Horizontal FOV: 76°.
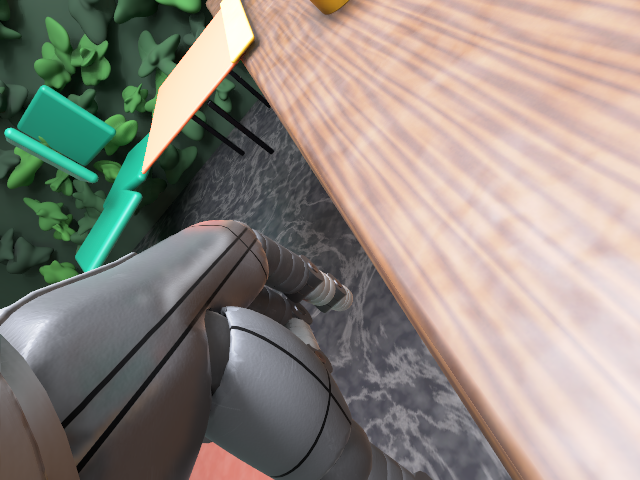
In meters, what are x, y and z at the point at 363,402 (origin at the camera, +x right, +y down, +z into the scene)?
(0.117, 0.438, 1.097)

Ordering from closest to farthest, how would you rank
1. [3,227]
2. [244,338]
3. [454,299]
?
1. [244,338]
2. [454,299]
3. [3,227]

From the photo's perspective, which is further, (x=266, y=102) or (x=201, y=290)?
(x=266, y=102)

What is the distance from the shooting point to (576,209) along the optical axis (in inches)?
7.66

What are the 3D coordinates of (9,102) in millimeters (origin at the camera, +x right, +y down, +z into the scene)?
(-1751, -775, 2294)

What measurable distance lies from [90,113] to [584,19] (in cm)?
248.2

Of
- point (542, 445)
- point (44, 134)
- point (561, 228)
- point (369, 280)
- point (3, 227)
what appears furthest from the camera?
point (3, 227)

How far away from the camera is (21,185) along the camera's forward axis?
2.506m

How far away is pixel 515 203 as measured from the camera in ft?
0.718

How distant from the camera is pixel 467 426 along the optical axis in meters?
0.887

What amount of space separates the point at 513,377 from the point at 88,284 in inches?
6.88

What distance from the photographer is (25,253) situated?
2.785 meters

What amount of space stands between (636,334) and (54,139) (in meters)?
2.817

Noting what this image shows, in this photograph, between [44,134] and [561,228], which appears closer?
[561,228]

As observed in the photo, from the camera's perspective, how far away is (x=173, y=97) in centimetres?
95.6

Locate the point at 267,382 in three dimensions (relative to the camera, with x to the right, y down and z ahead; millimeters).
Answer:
(-10, 26, 74)

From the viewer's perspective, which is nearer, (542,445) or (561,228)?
(542,445)

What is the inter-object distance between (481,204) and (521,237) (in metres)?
0.034

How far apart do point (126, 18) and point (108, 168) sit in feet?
2.987

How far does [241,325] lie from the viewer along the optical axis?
77 millimetres

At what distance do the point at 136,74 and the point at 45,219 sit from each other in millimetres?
1110

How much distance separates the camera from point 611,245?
0.580ft

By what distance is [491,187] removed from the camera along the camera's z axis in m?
0.234
